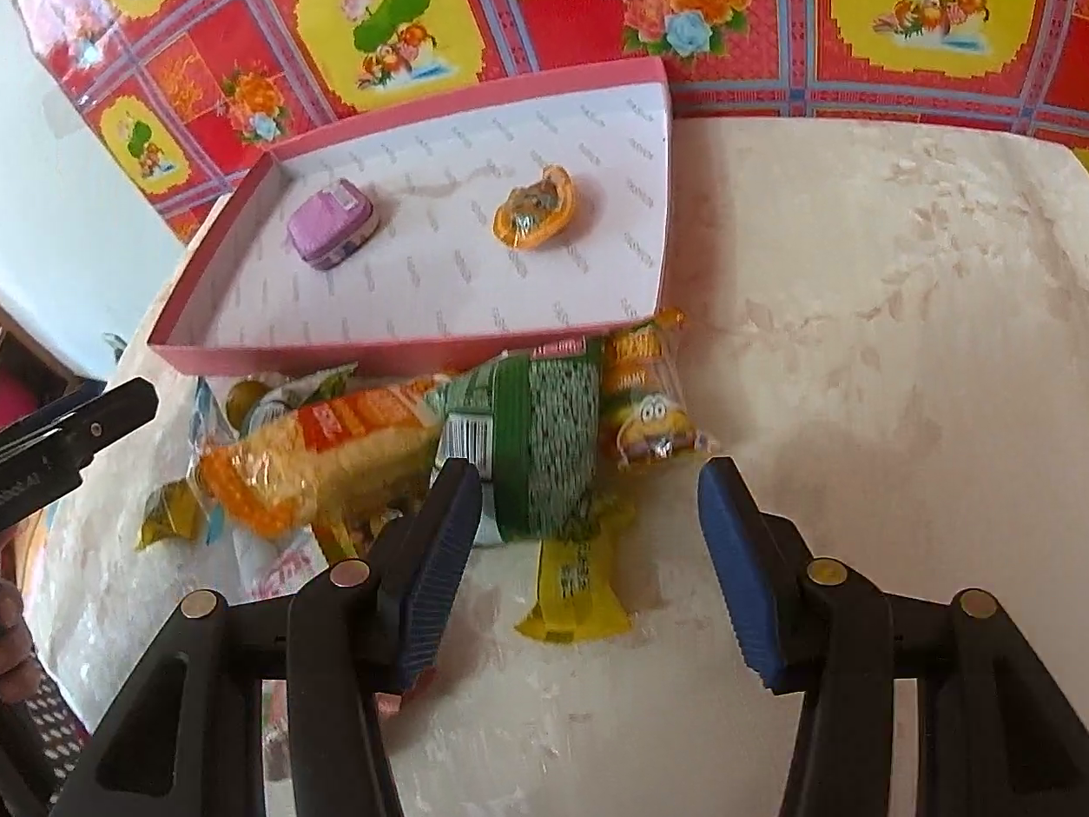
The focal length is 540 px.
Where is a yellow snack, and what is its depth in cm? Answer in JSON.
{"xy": [347, 453], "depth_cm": 13.2}
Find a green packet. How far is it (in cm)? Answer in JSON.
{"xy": [521, 414], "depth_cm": 12.8}
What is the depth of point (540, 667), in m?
0.132
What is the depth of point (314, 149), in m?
0.311
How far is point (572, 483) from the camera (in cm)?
12.6
